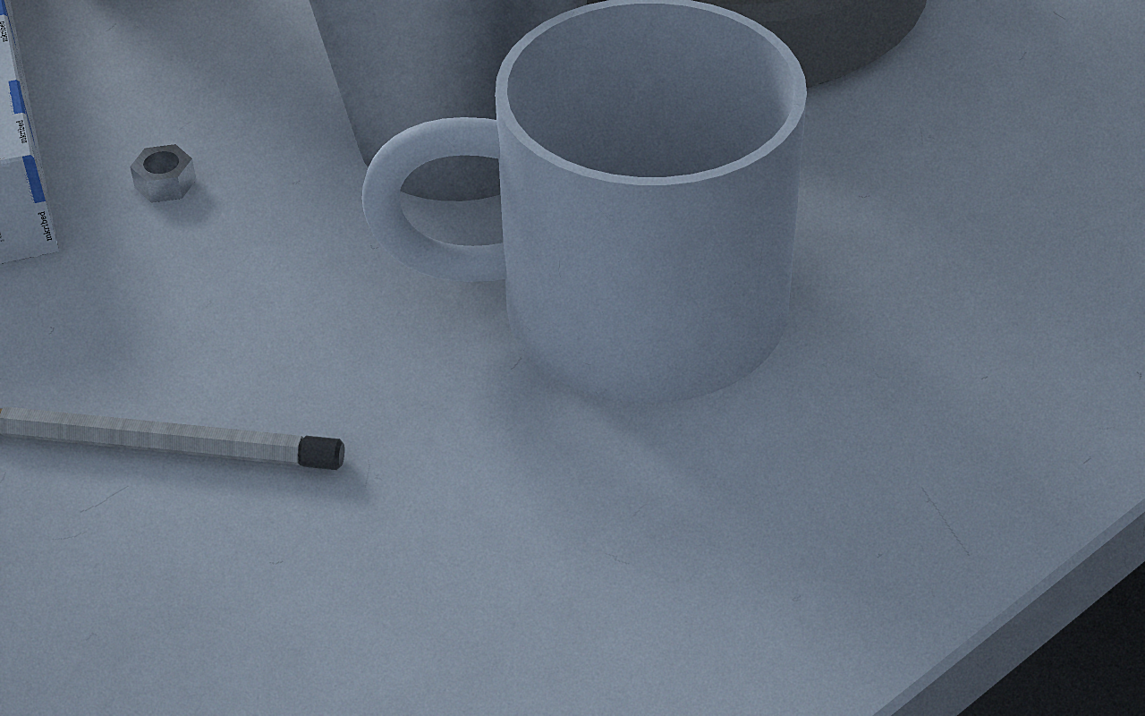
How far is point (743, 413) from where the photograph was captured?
1.707 feet

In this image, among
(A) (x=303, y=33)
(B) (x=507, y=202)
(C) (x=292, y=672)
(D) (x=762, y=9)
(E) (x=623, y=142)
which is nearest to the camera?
(C) (x=292, y=672)

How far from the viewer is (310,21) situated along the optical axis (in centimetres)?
65.1

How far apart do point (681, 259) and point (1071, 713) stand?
101.6 cm

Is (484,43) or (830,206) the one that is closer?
(484,43)

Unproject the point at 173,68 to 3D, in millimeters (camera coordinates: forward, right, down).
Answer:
(634, -129, -94)

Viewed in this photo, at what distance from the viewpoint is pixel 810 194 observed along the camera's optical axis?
58.4 centimetres

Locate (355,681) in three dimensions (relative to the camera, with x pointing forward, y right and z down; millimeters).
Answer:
(460, -51, 76)

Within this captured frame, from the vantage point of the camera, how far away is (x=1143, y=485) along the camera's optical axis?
50.0 centimetres

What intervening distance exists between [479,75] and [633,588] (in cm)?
15.4

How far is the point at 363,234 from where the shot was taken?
0.574 meters

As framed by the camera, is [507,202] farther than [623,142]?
No

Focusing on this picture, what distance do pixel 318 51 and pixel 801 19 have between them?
0.522 ft

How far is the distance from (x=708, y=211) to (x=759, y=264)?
3.0 centimetres

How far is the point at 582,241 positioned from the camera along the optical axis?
0.488m

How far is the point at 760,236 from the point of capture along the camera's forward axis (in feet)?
1.629

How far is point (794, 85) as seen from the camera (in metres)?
0.498
